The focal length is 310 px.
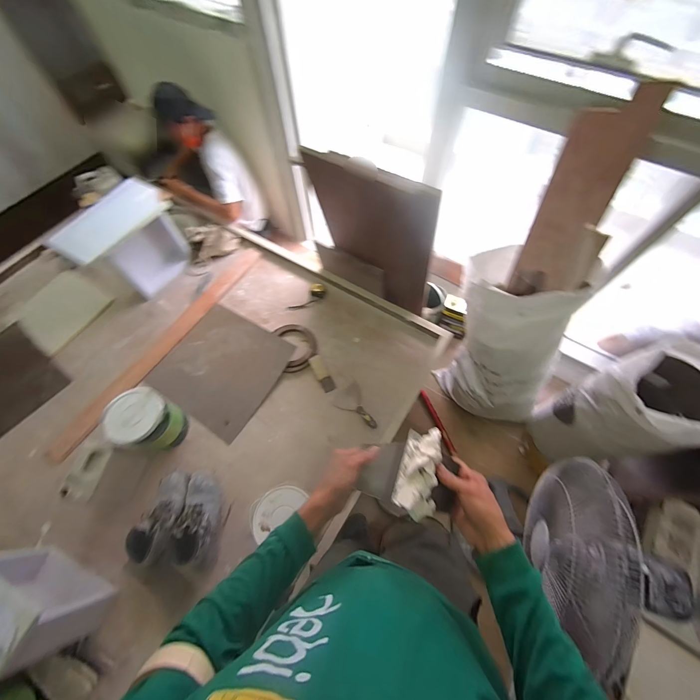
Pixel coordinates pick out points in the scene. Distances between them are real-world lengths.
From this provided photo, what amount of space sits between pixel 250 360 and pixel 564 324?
3.935 feet

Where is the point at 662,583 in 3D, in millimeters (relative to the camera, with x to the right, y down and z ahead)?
(617, 461, 602)

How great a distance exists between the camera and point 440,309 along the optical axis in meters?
1.60

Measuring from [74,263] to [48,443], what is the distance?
0.87m

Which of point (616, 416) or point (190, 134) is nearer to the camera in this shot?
point (616, 416)

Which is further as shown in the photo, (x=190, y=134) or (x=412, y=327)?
(x=190, y=134)

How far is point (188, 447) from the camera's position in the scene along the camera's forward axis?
115.8cm

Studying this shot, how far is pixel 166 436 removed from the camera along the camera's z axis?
3.498 ft

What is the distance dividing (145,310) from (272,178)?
100.7 centimetres

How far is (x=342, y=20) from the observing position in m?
2.01

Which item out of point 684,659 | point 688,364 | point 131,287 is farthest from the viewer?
point 131,287

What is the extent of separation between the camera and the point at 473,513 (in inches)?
17.06

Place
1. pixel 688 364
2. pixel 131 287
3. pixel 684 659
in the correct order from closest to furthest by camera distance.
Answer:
pixel 684 659 → pixel 688 364 → pixel 131 287

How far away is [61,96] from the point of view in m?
1.68

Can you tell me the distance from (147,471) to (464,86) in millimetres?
1636

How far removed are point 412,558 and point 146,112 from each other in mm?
2795

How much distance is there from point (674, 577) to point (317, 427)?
973 millimetres

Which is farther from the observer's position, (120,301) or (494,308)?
(120,301)

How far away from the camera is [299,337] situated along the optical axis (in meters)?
1.36

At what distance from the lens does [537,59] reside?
0.80 meters

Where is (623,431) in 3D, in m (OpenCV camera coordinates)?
(0.889, 0.263, 0.992)

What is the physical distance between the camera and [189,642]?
1.157ft

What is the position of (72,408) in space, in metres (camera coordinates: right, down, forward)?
(-1.152, 0.243, 1.265)
